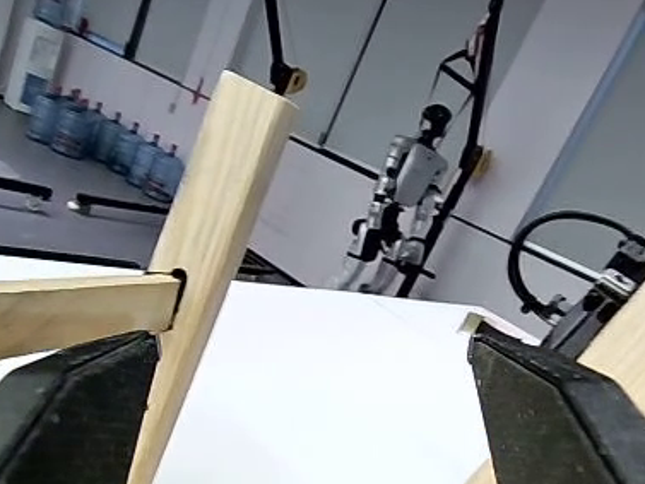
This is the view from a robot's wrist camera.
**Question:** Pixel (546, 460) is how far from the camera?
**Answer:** 6.7cm

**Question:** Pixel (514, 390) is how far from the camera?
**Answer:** 7.9cm

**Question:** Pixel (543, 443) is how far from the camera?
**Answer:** 6.8cm

